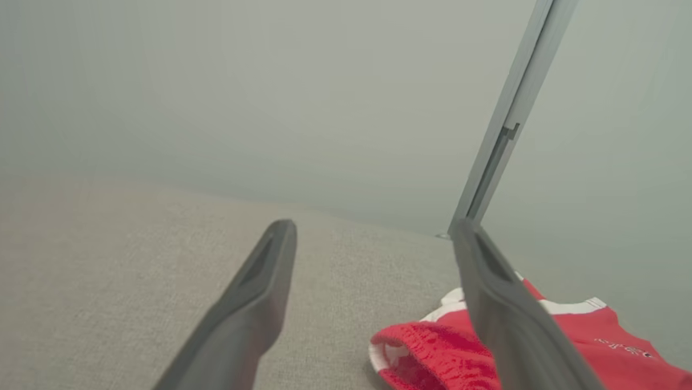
What depth does the camera see the shorts @ [621, 375] at? I need it in cm.
25.8 centimeters

What is the depth value of the spot at [675, 123]? I need it in cm.
73.1 centimeters

Estimate the camera's range to the spot at [483, 82]. I need it in cm.
70.3 centimeters

Need depth of the spot at [354, 284] from the camera. I need it in cm.
35.0 centimeters

